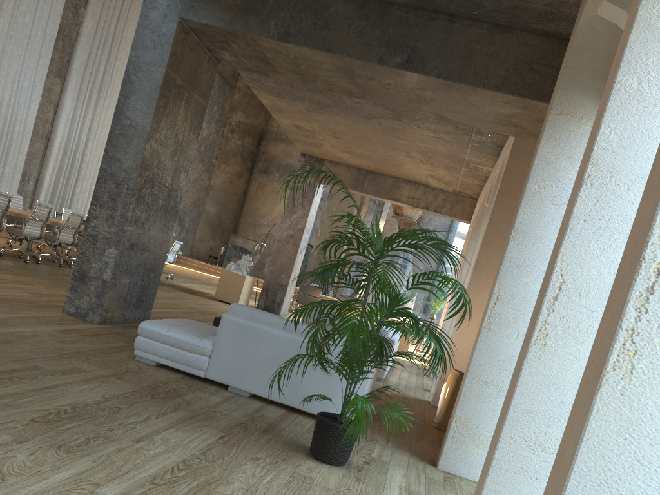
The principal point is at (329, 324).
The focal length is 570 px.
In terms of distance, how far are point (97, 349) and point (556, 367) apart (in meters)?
3.92

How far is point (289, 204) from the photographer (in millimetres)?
13467

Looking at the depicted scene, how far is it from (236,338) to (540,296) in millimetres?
2910

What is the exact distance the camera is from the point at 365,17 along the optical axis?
5.46 m

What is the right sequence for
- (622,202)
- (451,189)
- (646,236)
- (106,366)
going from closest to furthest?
(646,236) < (622,202) < (106,366) < (451,189)

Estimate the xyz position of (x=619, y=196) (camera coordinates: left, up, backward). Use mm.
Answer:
(-1144, 506, -2242)

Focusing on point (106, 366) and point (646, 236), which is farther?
point (106, 366)

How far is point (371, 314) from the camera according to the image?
3278mm

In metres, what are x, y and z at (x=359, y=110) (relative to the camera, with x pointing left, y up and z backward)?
(-0.47, 3.37, -8.94)

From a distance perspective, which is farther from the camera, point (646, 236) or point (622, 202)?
point (622, 202)

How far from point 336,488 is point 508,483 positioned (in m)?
1.18

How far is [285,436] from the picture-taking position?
13.0 ft

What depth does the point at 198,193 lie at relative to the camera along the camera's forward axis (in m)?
27.2

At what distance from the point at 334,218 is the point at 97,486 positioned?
60.6 ft

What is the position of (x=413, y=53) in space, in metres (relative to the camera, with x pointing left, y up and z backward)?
(-0.79, 2.57, -5.39)

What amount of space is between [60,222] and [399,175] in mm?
7074

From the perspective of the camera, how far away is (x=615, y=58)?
2.35 m

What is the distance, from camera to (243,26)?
18.5ft

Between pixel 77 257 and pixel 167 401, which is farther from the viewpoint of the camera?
pixel 77 257

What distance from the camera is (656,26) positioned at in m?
2.21

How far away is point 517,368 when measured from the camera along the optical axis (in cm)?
239

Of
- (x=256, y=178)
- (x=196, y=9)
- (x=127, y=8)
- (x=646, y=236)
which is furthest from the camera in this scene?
(x=256, y=178)

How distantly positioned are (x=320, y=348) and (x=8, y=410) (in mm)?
1781
